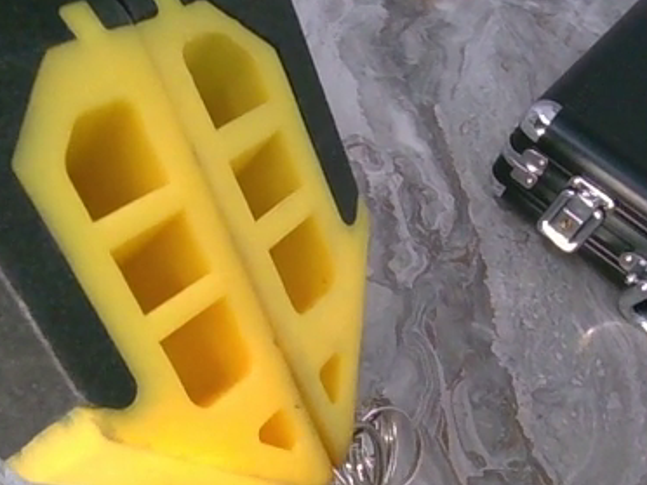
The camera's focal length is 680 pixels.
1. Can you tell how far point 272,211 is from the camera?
about 86 millimetres
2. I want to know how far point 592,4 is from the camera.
about 547 millimetres
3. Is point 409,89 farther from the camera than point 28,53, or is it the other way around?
point 409,89
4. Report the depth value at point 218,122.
about 90 millimetres
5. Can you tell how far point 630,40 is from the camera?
about 402 millimetres
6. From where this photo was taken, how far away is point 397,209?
about 379 millimetres
